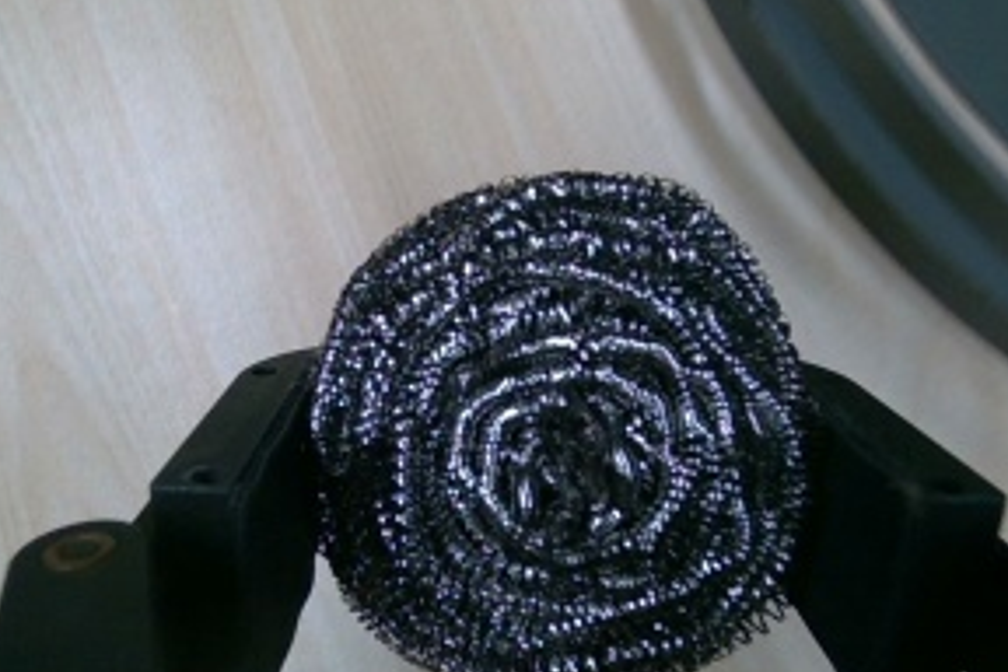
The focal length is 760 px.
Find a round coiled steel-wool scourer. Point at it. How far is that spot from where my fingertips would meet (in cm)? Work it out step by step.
Where the fingertips would meet: at (520, 404), depth ≈ 11.2 cm
Round coiled steel-wool scourer: at (561, 414), depth ≈ 6.8 cm
Forward = object depth − fingertip depth = 6.8 − 11.2 = -4.4 cm
Right of the fingertips ≈ 0.0 cm
Down from the fingertips ≈ -0.2 cm
Total distance = √(forward² + right² + down²) = √((-4.4)² + 0.0² + (-0.2)²) = 4.4 cm
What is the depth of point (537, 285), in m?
0.069
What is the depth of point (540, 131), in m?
0.163
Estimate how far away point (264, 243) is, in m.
0.164
